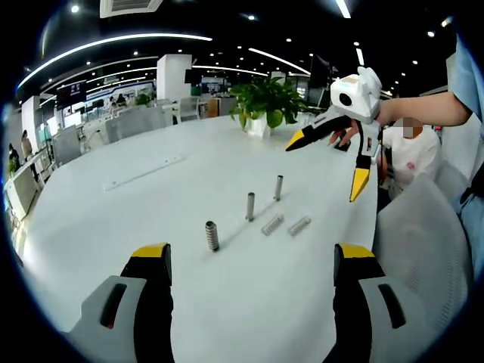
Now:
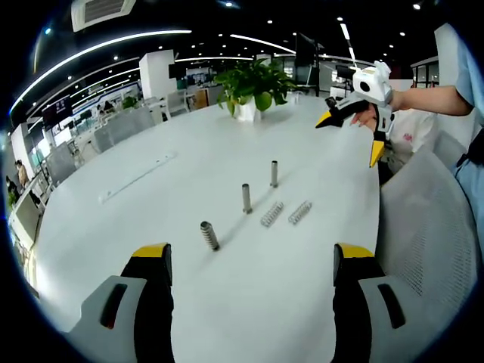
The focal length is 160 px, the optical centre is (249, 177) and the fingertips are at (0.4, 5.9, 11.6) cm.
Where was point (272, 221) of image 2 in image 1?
[272, 231]
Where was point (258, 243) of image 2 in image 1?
[257, 249]
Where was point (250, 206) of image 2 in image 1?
[253, 214]
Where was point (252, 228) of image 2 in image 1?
[252, 235]
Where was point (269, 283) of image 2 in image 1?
[265, 288]
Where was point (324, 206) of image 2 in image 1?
[322, 223]
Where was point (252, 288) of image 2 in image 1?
[248, 291]
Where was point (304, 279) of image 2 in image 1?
[299, 287]
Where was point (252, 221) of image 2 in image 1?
[253, 228]
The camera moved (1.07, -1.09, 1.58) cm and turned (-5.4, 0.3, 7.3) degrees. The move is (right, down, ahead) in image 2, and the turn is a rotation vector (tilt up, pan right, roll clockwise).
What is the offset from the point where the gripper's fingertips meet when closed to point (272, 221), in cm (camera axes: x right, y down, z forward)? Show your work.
Match in image 1: (272, 231)
Lens distortion: too large to triangulate
Estimated depth ≈ 25.9 cm
Right of the camera ≈ 3.9 cm
Down from the camera ≈ 7.4 cm
Offset = (right, down, depth) - fingertips = (3.9, 7.4, 25.9) - (0.4, 5.9, 11.6) = (3.5, 1.5, 14.3) cm
If I closed now, would that point be between the fingertips? no
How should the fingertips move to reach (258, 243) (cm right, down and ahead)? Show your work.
Match in image 1: (257, 249)
Lens distortion: too large to triangulate
Estimated depth ≈ 22.8 cm
Right of the camera ≈ 1.3 cm
Down from the camera ≈ 10.0 cm
Offset = (right, down, depth) - fingertips = (1.3, 10.0, 22.8) - (0.4, 5.9, 11.6) = (0.9, 4.1, 11.2) cm
If I closed now, would that point be between the fingertips? no
